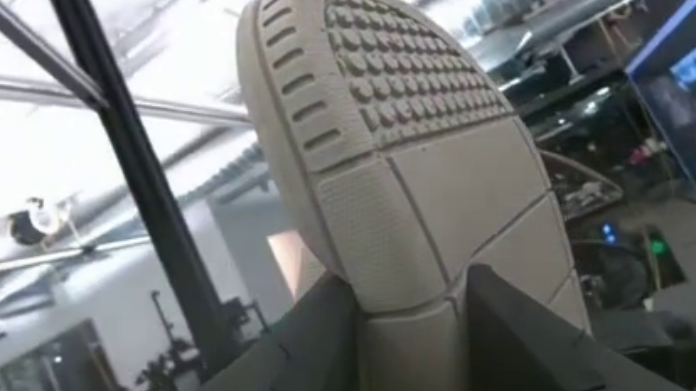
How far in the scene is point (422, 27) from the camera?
0.447 feet

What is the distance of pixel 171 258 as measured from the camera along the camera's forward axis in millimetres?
607

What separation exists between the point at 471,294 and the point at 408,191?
0.021 metres

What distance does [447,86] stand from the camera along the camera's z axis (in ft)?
0.430

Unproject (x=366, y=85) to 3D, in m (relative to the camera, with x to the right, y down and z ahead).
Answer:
(0.003, -0.020, 0.100)

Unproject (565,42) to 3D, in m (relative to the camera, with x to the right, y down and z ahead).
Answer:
(2.131, -1.495, 5.258)

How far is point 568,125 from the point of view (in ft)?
16.396

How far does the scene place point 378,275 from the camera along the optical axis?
0.302 feet

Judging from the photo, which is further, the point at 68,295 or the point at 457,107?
the point at 68,295

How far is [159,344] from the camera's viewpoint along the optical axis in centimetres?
527.6

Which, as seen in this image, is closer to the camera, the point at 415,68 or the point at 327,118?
the point at 327,118

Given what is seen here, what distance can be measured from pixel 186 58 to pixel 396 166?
13.699 ft

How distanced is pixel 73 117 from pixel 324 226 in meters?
4.176

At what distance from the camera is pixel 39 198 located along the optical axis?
14.232 ft

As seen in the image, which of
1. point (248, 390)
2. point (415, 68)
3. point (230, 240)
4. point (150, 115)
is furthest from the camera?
point (230, 240)

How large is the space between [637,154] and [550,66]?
1.204 metres

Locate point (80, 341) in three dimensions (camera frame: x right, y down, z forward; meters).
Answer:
(-2.409, 1.311, 4.934)

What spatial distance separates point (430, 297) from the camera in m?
0.092

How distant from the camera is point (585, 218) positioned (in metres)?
3.515

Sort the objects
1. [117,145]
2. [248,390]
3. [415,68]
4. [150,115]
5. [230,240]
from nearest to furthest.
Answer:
[248,390] < [415,68] < [117,145] < [150,115] < [230,240]

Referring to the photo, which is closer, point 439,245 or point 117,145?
point 439,245

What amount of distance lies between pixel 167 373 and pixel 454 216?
5719 millimetres
